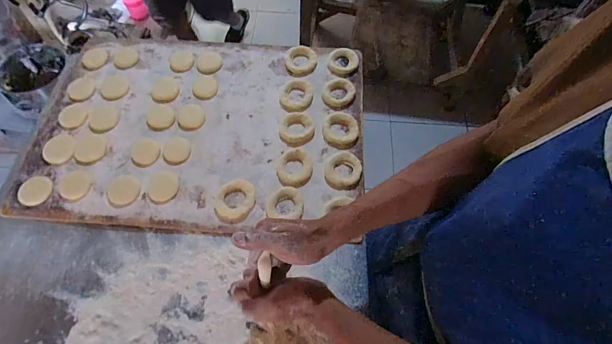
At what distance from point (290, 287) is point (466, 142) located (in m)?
0.28

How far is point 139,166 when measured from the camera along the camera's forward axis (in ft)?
1.96

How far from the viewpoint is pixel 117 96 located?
0.67m

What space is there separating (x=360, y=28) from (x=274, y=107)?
1430 millimetres

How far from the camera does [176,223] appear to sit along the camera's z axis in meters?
0.56

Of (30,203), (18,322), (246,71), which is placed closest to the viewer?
(18,322)

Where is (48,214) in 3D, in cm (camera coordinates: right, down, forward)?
(-42.7, 7.1, 56.2)

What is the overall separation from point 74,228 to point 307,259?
420 mm

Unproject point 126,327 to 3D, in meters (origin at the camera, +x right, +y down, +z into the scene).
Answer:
(-0.259, 0.225, 0.488)

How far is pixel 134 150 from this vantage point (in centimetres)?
60.9

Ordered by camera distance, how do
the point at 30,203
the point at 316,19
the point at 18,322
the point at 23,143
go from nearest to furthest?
the point at 18,322 < the point at 30,203 < the point at 23,143 < the point at 316,19

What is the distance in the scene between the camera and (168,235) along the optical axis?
55.4 centimetres

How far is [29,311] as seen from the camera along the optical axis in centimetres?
50.0

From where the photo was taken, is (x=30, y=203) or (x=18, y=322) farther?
(x=30, y=203)

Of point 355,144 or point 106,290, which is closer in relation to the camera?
point 106,290

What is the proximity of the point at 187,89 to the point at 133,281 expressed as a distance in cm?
36.6

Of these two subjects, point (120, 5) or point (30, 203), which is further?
point (120, 5)

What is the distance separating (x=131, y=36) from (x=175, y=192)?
5.797ft

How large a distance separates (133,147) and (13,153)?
1.52 meters

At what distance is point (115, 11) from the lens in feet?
6.90

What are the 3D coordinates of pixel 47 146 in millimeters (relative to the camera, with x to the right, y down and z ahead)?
(-466, -46, 610)

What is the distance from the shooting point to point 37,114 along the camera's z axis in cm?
146.3

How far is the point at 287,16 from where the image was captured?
6.733 ft
